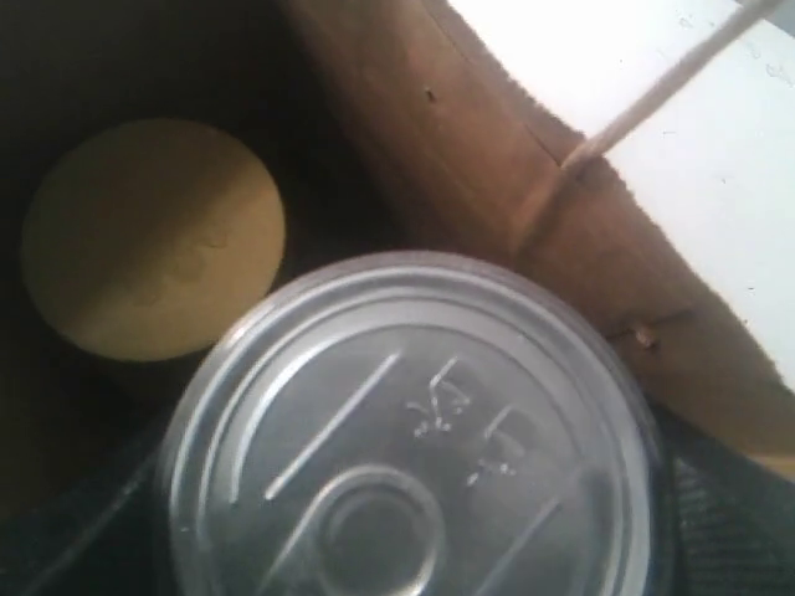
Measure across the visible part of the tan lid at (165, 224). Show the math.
Real size: about 8.7 cm
Edges: (55, 329), (246, 148)
Size in the image = sqrt((246 - 55)^2 + (329 - 148)^2) = 263 px
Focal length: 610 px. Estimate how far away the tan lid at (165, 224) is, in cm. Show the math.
Depth = focal length * real size / size in the image = 610 * 8.7 / 263 = 20.2 cm
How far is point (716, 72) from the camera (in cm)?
43.5
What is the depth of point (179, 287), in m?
0.205
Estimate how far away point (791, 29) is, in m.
0.449
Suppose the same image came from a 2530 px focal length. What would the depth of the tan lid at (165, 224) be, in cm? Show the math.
Depth = focal length * real size / size in the image = 2530 * 8.7 / 263 = 83.7 cm
